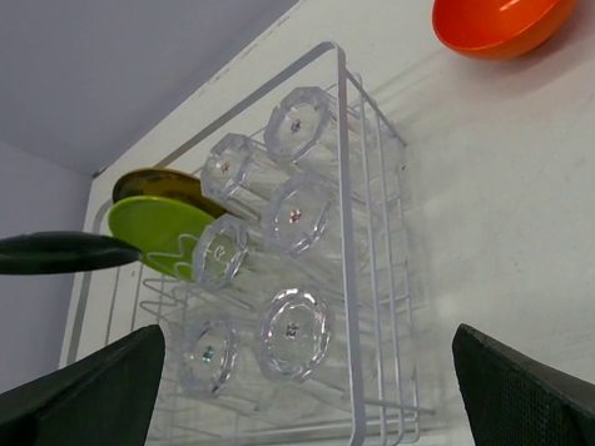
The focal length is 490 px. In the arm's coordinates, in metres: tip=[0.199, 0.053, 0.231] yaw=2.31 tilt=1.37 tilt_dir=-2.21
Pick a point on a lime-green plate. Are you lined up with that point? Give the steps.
Lime-green plate: pixel (164, 226)
Going straight down, the gripper lands at: (564, 395)
Offset right in the image: about -0.307 m
Offset up in the image: about 0.184 m
Image right, in the arm's axes = (cos(yaw), sin(yaw)) = (cos(2.31), sin(2.31)) = (-0.674, 0.739)
Image up, in the arm's axes = (-sin(yaw), cos(yaw)) = (-0.739, -0.674)
Move = offset right * image right + offset up * image up = -0.307 * (-0.674, 0.739) + 0.184 * (-0.739, -0.674) = (0.071, -0.351) m
Goal = tip + move = (0.199, 0.053) + (0.071, -0.351) = (0.270, -0.298) m
Distance to move = sqrt(0.071^2 + (-0.351)^2) = 0.358 m
Lined up (within 0.02 m)? 0.358 >= 0.02, so no
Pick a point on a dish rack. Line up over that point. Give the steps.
Dish rack: pixel (326, 444)
Going straight down, the gripper lands at: (564, 395)
Offset right in the image: about -0.192 m
Offset up in the image: about -0.020 m
Image right, in the arm's axes = (cos(yaw), sin(yaw)) = (cos(2.31), sin(2.31)) = (-0.674, 0.739)
Image up, in the arm's axes = (-sin(yaw), cos(yaw)) = (-0.739, -0.674)
Move = offset right * image right + offset up * image up = -0.192 * (-0.674, 0.739) + (-0.020) * (-0.739, -0.674) = (0.144, -0.128) m
Goal = tip + move = (0.199, 0.053) + (0.144, -0.128) = (0.343, -0.075) m
Distance to move = sqrt(0.144^2 + (-0.128)^2) = 0.193 m
Lined up before the move (within 0.02 m)? 0.193 >= 0.02, so no
